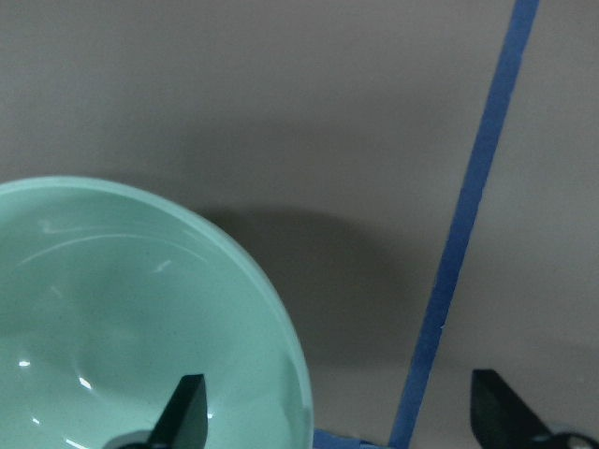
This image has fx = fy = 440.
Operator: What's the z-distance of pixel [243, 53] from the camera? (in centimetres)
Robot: around 19 centimetres
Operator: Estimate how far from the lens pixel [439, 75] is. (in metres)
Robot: around 0.18 metres
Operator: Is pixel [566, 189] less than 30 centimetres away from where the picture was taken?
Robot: yes
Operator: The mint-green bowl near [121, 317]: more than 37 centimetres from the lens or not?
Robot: no
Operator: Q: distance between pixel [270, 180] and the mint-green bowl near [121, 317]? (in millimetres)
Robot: around 90 millimetres
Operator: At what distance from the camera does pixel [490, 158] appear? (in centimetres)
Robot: around 19 centimetres
